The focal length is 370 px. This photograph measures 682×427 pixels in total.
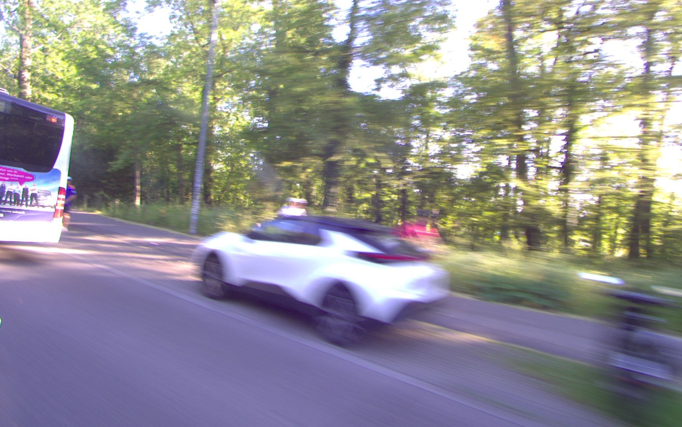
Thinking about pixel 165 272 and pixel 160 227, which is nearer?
pixel 165 272

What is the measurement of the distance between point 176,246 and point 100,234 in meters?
3.25

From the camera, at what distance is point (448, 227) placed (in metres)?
28.4

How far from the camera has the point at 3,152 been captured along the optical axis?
20.1 ft

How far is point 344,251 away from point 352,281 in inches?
17.7

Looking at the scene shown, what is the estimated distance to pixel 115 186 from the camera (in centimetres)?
2456

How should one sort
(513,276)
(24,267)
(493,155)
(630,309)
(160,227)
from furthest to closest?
1. (160,227)
2. (493,155)
3. (513,276)
4. (24,267)
5. (630,309)

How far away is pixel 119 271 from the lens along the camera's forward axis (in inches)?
306

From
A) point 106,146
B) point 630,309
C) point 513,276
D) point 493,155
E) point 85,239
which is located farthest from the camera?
point 106,146

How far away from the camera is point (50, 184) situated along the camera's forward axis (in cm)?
675

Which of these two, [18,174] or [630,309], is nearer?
[630,309]

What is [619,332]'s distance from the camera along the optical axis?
3.67m

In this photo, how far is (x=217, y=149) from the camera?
16.2 meters

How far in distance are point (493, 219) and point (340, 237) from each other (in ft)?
45.9

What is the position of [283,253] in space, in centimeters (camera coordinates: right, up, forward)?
(-82, -55, 539)

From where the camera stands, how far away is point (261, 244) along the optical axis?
5.72 m

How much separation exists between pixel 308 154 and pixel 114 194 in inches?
668

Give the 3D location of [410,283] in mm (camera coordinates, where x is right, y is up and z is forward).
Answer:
(865, -832, 4589)

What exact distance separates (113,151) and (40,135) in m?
19.0

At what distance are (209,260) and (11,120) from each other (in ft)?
12.4

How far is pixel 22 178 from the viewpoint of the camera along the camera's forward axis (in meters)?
6.39

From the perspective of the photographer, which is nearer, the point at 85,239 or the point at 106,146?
the point at 85,239

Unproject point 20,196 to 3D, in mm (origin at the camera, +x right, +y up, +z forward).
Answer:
(-5308, 258, 6378)
